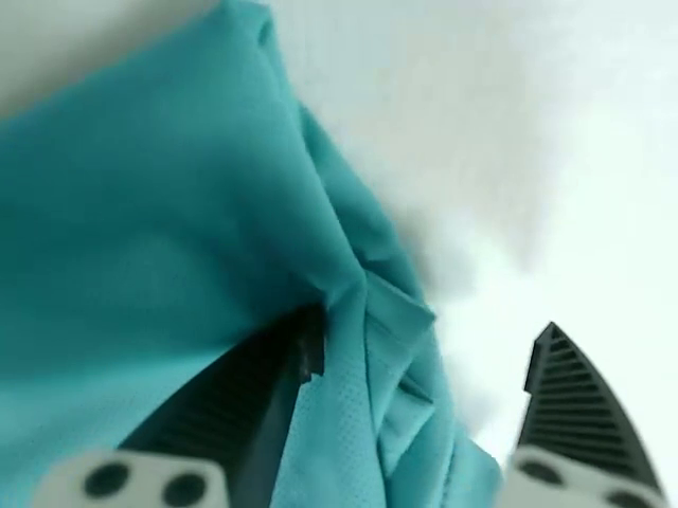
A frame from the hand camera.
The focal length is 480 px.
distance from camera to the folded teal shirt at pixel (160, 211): 12 centimeters
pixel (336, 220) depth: 13 centimeters
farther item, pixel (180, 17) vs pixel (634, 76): pixel (634, 76)
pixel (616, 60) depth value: 13 centimeters
